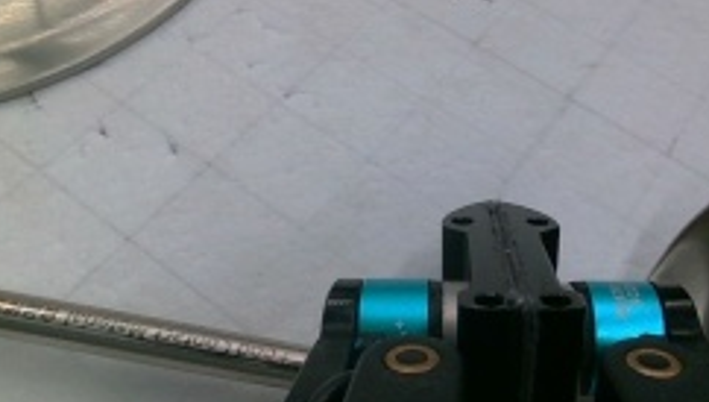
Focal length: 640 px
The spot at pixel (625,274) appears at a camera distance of 107 mm.
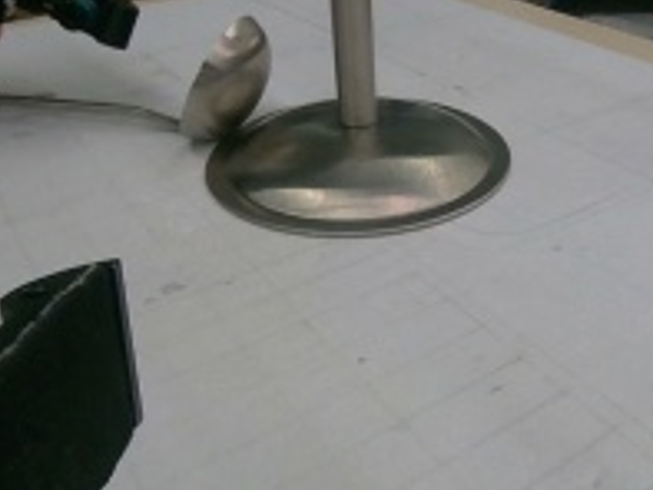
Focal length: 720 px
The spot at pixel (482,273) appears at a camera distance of 269 mm.
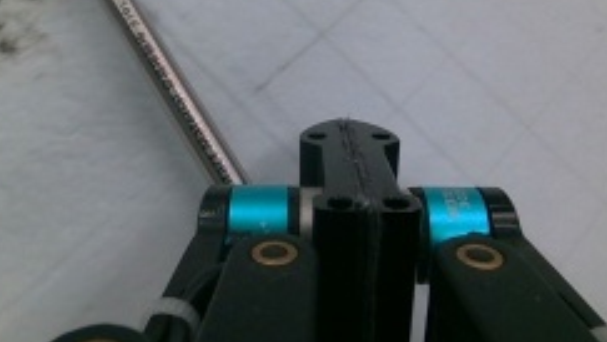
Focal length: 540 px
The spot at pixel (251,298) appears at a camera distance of 62 mm.
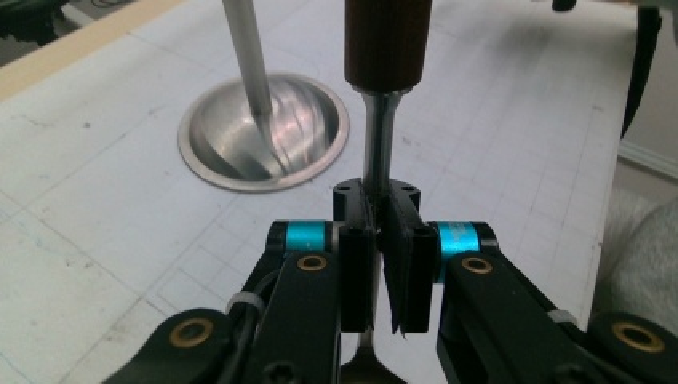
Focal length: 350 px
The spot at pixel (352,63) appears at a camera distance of 90 mm.
